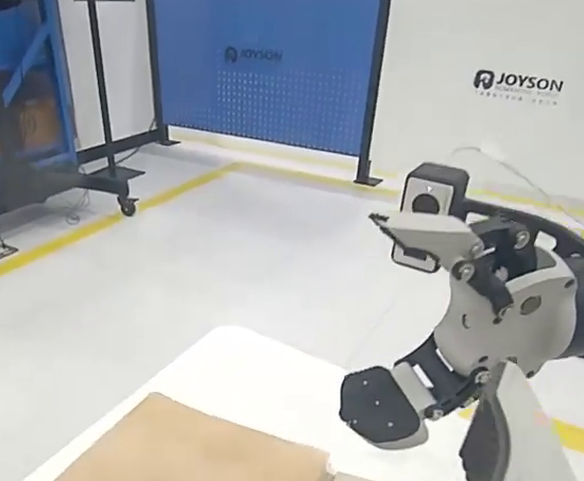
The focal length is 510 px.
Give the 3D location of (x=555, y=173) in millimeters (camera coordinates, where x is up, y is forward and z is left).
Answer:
(316, 2666, -1283)

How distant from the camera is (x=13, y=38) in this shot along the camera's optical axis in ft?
8.379

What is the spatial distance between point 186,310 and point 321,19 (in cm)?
190.2

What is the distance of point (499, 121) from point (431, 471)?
253.7cm

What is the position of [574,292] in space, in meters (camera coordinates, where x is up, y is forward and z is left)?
(-0.026, 0.268, -0.144)

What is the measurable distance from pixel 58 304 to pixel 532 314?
1.814 m

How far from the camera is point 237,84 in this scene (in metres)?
3.361

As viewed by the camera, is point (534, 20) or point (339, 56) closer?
point (534, 20)

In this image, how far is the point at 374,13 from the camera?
283.8 cm

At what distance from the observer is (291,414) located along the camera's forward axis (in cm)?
51.9

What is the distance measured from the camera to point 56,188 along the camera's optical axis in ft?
8.167

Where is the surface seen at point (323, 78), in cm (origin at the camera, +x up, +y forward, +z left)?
(88.9, 308.6, -16.8)

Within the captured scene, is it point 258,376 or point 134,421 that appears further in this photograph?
point 258,376

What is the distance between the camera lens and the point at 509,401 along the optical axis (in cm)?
11.0

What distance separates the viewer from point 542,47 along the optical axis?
2.533 metres

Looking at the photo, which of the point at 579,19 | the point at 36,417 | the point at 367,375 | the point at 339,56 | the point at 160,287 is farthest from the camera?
the point at 339,56

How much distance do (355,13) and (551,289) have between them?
9.429ft

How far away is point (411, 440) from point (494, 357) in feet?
0.209

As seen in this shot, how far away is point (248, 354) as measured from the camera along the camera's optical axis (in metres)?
0.607

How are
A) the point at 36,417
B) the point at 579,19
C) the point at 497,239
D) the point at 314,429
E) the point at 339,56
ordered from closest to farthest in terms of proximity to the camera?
the point at 497,239 < the point at 314,429 < the point at 36,417 < the point at 579,19 < the point at 339,56

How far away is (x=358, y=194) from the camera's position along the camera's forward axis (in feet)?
9.695

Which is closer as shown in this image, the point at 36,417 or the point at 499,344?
the point at 499,344

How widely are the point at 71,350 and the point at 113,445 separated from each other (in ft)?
4.710
